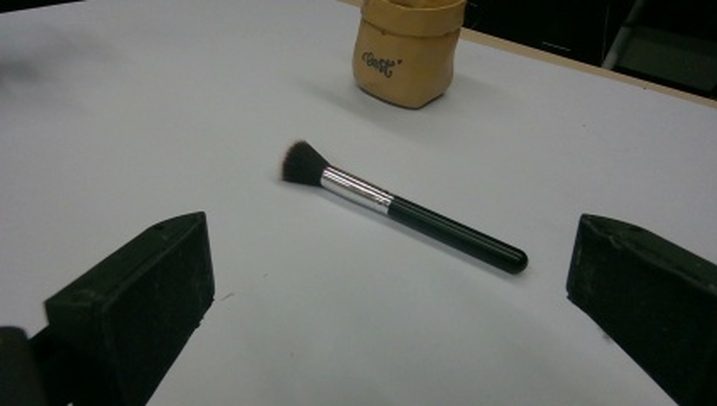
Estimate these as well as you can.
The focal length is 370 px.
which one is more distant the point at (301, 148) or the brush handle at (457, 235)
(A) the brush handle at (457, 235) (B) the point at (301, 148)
(B)

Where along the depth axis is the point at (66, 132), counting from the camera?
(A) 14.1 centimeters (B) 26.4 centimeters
(B)

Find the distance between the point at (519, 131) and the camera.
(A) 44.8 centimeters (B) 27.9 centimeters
(B)

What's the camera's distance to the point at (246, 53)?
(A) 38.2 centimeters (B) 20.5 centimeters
(A)

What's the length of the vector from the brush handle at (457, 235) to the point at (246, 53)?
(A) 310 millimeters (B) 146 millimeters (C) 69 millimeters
(A)

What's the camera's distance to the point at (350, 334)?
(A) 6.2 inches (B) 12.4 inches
(A)

